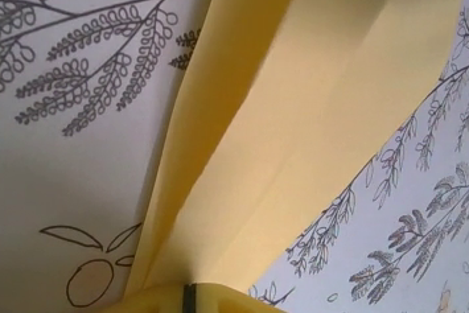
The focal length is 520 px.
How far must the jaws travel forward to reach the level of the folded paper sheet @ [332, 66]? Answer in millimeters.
Roughly 36 millimeters.
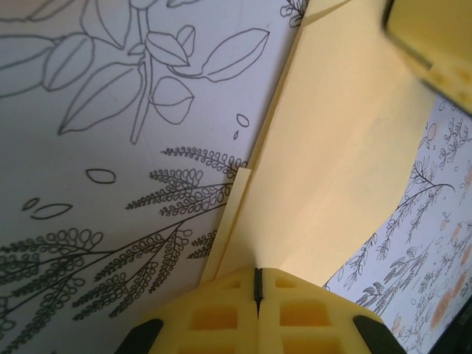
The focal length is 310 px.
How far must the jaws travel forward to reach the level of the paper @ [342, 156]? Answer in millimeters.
Roughly 30 millimeters.
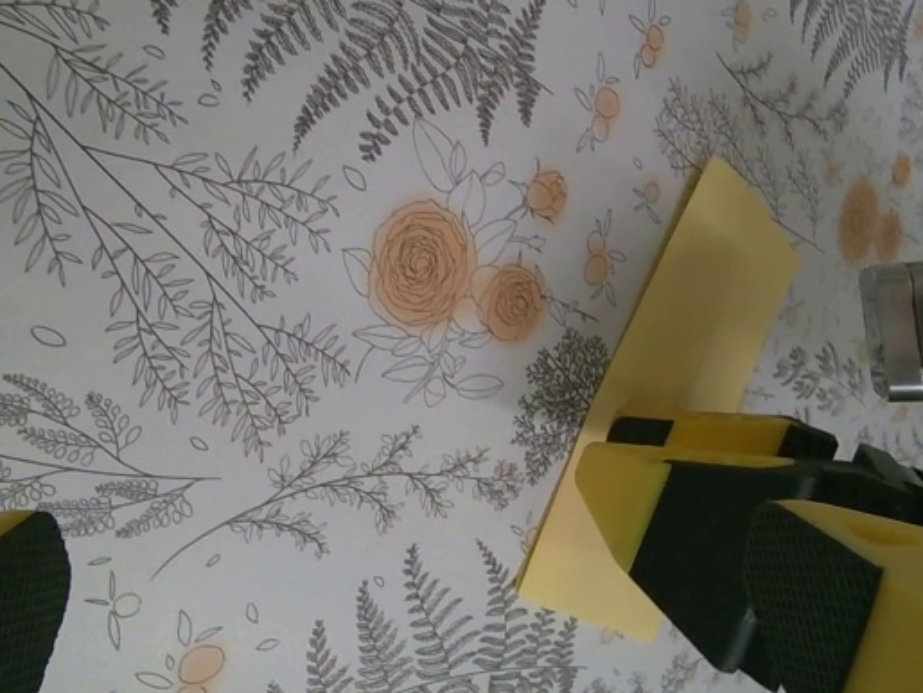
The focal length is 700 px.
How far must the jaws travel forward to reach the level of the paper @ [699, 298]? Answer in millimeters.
Roughly 200 millimeters.
